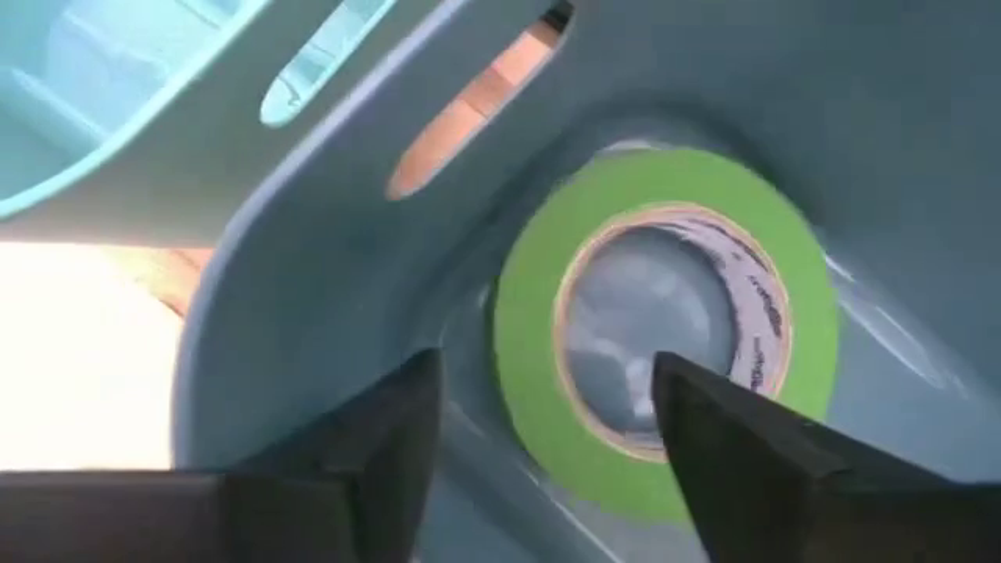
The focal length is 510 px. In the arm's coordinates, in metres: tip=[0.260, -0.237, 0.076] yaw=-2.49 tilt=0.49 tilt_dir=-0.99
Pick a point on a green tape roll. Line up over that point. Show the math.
Green tape roll: pixel (532, 313)
Going straight down, the gripper lands at: (528, 363)
Gap right in the image ≈ 0.002 m
Gap up in the image ≈ 0.015 m
Image right, in the arm's axes = (cos(yaw), sin(yaw)) = (cos(-2.49), sin(-2.49)) = (-0.795, -0.606)
Image up, in the arm's axes = (-sin(yaw), cos(yaw)) = (0.606, -0.795)
Move = gap right × image right + gap up × image up = 0.002 × (-0.795, -0.606) + 0.015 × (0.606, -0.795) = (0.007, -0.013) m
New position = tip + move = (0.260, -0.237) + (0.007, -0.013) = (0.267, -0.250) m
Length of the move = √(0.007² + (-0.013)²) = 0.015 m
Lined up already (within 0.02 m)? 0.015 < 0.02, so yes
